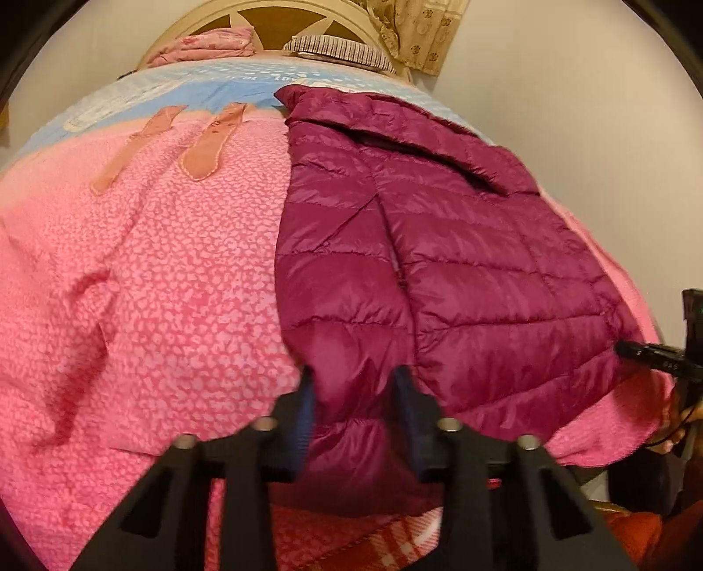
**Question:** How far does the surface at (494, 113) sit from the surface at (433, 442) (meters)?
**Answer:** 2.105 m

**Question:** Give me the depth of the pink patterned blanket located at (175, 286). Report lengths in meters.
**Answer:** 0.121 m

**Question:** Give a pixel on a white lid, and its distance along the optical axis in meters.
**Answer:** can't see any white lid

